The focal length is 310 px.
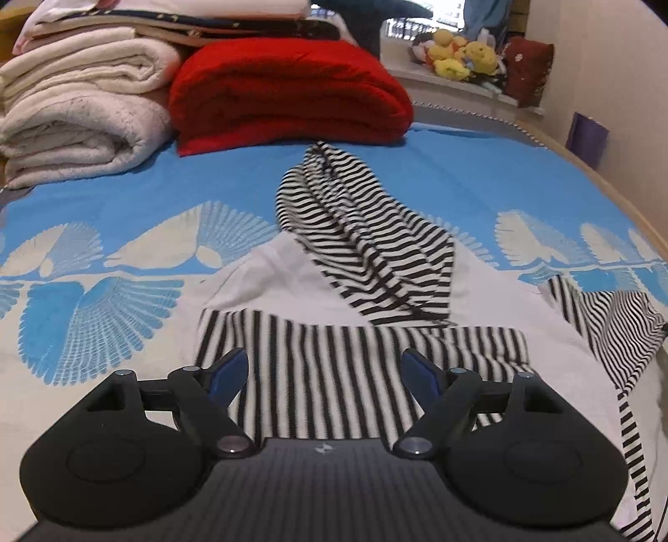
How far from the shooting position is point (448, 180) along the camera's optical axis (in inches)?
24.39

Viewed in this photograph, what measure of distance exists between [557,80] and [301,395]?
168.5 cm

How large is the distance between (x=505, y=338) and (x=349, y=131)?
0.576 m

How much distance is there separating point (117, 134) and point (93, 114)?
3.48 inches

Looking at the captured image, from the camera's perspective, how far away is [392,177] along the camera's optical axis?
0.602 meters

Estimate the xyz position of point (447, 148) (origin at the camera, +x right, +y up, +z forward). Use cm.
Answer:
(32.9, 36.5, 76.5)

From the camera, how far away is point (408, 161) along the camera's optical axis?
667 millimetres

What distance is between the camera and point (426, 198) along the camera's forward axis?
1.822ft

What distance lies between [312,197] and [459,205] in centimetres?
28.2

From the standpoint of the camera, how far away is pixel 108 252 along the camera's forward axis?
0.376m

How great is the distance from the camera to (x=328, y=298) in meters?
0.352

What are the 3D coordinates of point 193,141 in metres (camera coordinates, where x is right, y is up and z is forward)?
(-0.306, 0.312, 0.607)

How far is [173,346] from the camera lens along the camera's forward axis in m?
0.296

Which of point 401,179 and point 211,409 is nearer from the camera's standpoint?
point 211,409

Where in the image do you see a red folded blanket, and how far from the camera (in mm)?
(288,92), 561 mm

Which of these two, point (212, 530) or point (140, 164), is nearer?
point (212, 530)

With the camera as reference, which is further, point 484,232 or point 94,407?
point 484,232

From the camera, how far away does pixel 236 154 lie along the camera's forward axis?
2.024ft
